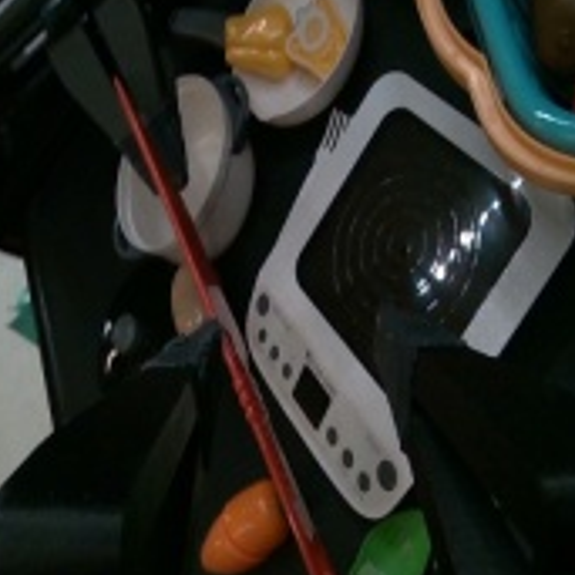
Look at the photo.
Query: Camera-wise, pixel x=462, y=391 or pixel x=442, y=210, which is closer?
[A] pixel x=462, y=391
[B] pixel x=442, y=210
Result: [A]
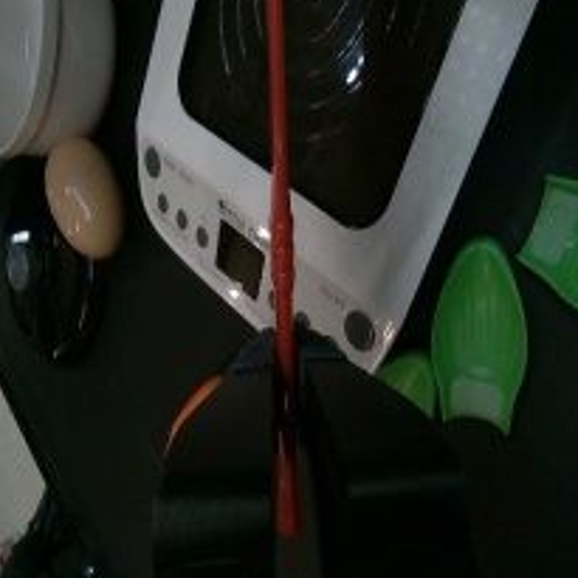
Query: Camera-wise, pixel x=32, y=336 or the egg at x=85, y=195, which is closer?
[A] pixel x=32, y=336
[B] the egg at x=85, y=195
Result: [B]
